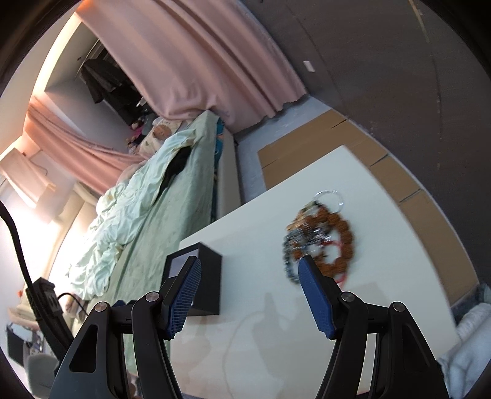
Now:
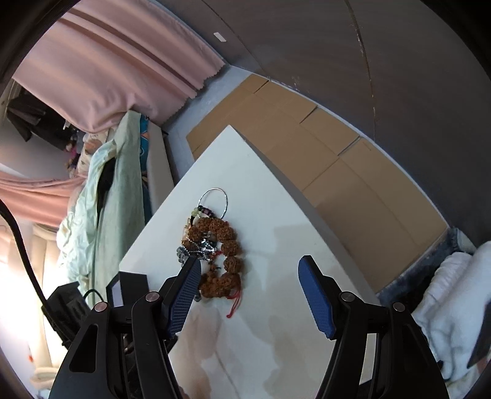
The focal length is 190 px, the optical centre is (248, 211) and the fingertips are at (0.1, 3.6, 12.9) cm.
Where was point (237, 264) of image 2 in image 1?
[351, 251]
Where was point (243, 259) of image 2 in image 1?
[354, 249]
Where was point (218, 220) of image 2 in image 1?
[336, 214]
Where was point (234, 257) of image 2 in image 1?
[349, 246]
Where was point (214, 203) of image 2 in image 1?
[328, 203]
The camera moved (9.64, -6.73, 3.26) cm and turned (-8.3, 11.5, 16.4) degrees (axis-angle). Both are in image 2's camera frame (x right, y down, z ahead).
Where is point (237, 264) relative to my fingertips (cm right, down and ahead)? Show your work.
Same point in image 1: (351, 251)
Lens distortion: too large to triangulate
Depth by eye ≈ 18.9 cm
Right of the camera = (x - centre x) · depth / focal length = (237 - 248) · 18.9 / 190 = -1.1 cm
Down from the camera = (y - centre y) · depth / focal length = (264 - 211) · 18.9 / 190 = 5.3 cm
Offset = (right, down, depth) - fingertips = (-1.1, 5.3, 18.9) - (0.1, 3.6, 12.9) = (-1.2, 1.7, 6.0) cm
Would closing now pinch that exact spot? no
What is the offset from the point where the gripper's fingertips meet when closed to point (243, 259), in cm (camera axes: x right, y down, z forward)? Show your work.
Same point in image 1: (354, 249)
Lens distortion: too large to triangulate
Depth by eye ≈ 20.0 cm
Right of the camera = (x - centre x) · depth / focal length = (243 - 248) · 20.0 / 190 = -0.5 cm
Down from the camera = (y - centre y) · depth / focal length = (259 - 211) · 20.0 / 190 = 5.1 cm
Offset = (right, down, depth) - fingertips = (-0.5, 5.1, 20.0) - (0.1, 3.6, 12.9) = (-0.6, 1.5, 7.1) cm
Would closing now pinch that exact spot? no
